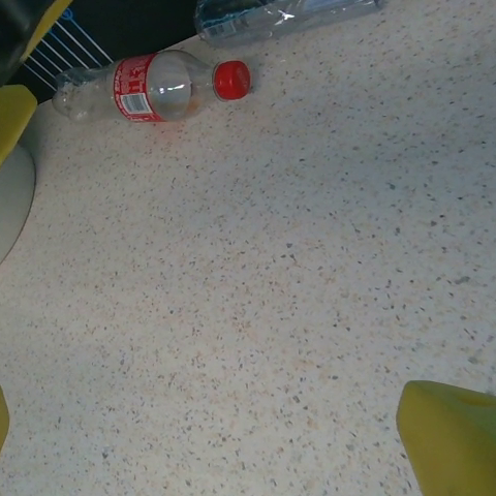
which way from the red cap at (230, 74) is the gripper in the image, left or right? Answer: left
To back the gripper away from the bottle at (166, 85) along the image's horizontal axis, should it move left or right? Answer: right
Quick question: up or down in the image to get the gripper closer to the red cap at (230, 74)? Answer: up
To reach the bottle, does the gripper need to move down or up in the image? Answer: up
